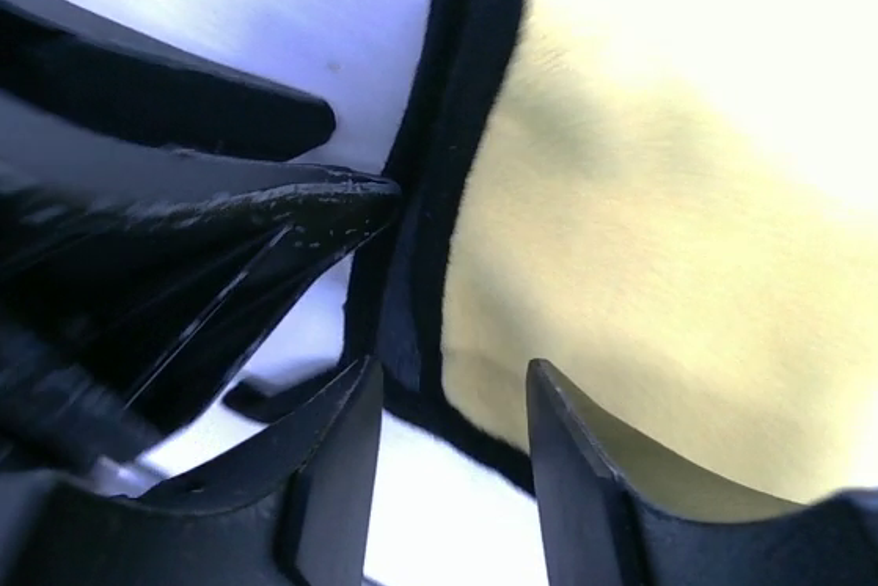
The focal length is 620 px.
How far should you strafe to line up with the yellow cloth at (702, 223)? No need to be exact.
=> Right 0.06 m
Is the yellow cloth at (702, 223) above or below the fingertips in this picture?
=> Above
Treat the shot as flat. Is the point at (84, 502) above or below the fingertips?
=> Below
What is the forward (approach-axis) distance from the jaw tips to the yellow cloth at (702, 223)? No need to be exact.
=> Approx. 0.04 m
